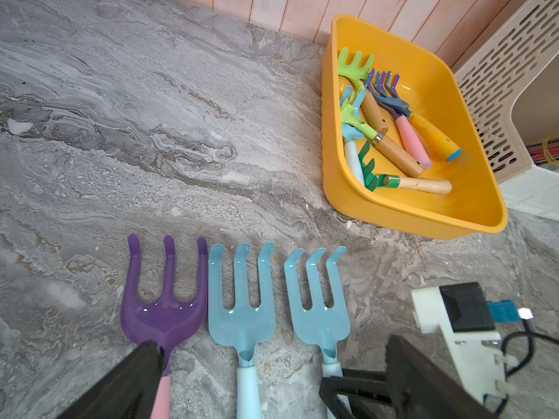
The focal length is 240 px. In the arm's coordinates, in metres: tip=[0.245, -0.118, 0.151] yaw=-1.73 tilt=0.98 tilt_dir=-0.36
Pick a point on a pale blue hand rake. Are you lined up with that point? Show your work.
Pale blue hand rake: at (241, 326)
Going straight down, the gripper lands at: (230, 346)
Gap right in the picture ≈ 0.010 m
Gap up in the picture ≈ 0.015 m
Picture right, in the arm's axes = (cos(yaw), sin(yaw)) = (cos(-1.73), sin(-1.73)) = (-0.159, -0.987)
Picture up, in the arm's axes = (-sin(yaw), cos(yaw)) = (0.987, -0.159)
Move = gap right · picture right + gap up · picture up = 0.010 · (-0.159, -0.987) + 0.015 · (0.987, -0.159) = (0.013, -0.012) m
New position = tip + move = (0.245, -0.118) + (0.013, -0.012) = (0.258, -0.130) m
Length of the move = √(0.013² + (-0.012)²) = 0.018 m
Lined up (within 0.02 m)? 0.018 < 0.02, so yes
